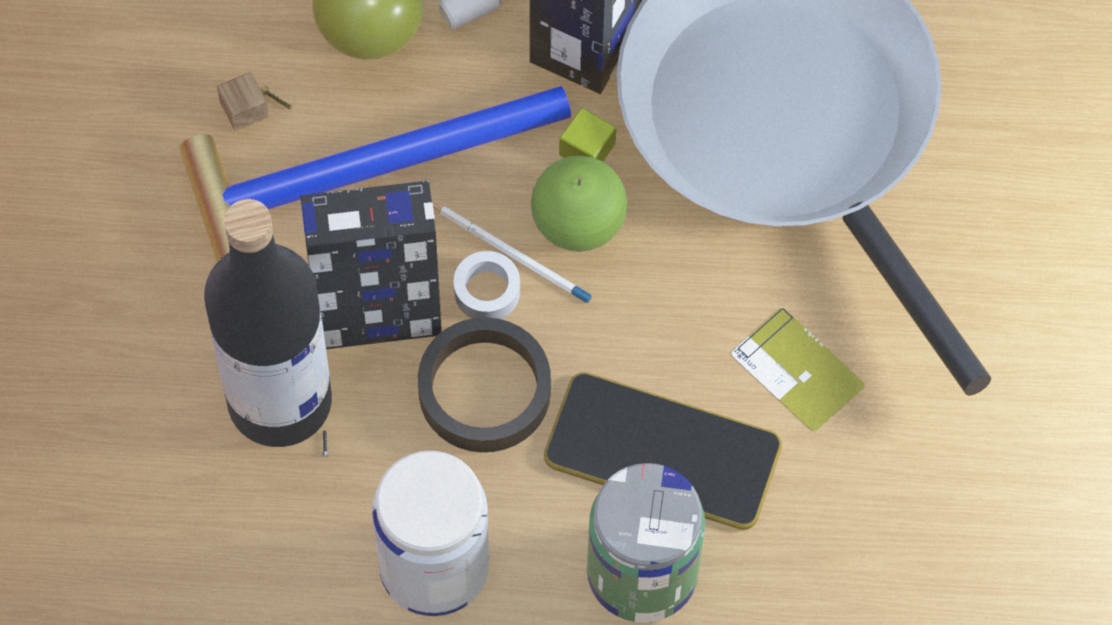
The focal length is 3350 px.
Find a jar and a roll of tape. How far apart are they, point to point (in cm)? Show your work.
Jar: pixel (645, 542), depth: about 224.8 cm
Roll of tape: pixel (483, 266), depth: about 245.1 cm
Difference across the image: about 22.0 cm
Depth difference = 245.1 - 224.8 = 20.3 cm
Distance = sqrt(difference across the image^2 + depth difference^2) = sqrt(22.0^2 + 20.3^2) = 29.9 cm
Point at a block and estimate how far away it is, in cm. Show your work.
Pixel: (587, 136)
Edges: (566, 128), (608, 153)
Span in the image = sqrt((608 - 566)^2 + (153 - 128)^2) = 49 px
Physical span: about 3.7 cm
Distance = focal length * physical span / span in the image = 3350 * 3.7 / 49 = 253.0 cm
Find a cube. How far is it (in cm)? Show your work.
Pixel: (242, 101)
Edges: (233, 79), (252, 123)
Span in the image = sqrt((252 - 233)^2 + (123 - 79)^2) = 48 px
Physical span: about 3.5 cm
Distance = focal length * physical span / span in the image = 3350 * 3.5 / 48 = 244.3 cm
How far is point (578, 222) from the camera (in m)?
2.417
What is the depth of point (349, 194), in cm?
228.5
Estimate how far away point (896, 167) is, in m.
2.465
